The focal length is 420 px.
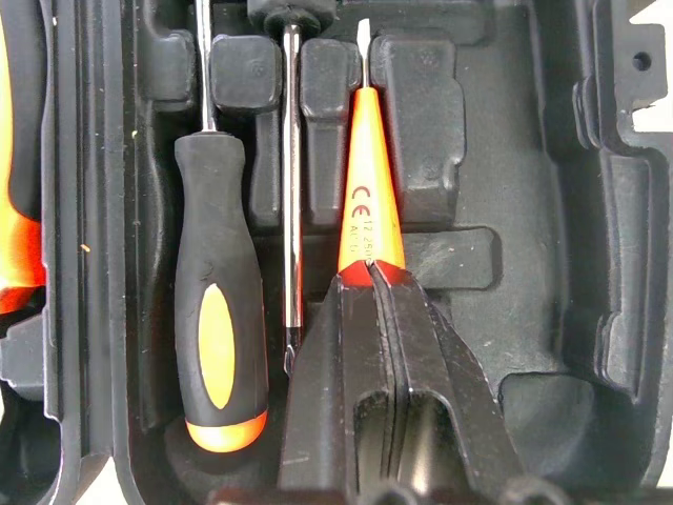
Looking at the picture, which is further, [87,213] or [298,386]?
[87,213]

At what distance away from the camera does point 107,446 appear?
0.337 feet

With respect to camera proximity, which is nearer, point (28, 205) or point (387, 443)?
point (387, 443)

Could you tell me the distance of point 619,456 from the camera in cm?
11.4

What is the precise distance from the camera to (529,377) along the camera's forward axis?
129 millimetres

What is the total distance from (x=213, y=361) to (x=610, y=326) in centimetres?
10.6

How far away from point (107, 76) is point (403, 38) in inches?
3.04

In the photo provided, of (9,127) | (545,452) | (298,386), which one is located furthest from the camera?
(545,452)

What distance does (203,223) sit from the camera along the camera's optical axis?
0.354 ft

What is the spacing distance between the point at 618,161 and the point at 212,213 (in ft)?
0.358

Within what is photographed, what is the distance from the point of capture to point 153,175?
11.0 cm

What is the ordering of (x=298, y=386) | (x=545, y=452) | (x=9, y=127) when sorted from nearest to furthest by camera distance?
(x=298, y=386) < (x=9, y=127) < (x=545, y=452)

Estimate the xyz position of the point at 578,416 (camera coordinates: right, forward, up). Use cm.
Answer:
(7.5, 12.6, -5.0)

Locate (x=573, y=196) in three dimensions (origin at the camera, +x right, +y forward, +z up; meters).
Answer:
(0.070, 0.122, 0.017)

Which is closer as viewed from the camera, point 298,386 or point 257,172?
point 298,386

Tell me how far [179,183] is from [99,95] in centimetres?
2.9

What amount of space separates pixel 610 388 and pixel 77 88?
0.542ft

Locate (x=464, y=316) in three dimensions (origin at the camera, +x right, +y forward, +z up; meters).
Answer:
(0.039, 0.128, -0.019)

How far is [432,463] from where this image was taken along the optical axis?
0.201ft

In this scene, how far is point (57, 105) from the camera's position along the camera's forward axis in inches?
4.02

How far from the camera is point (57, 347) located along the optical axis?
10.1cm

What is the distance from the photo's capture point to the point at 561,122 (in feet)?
0.396
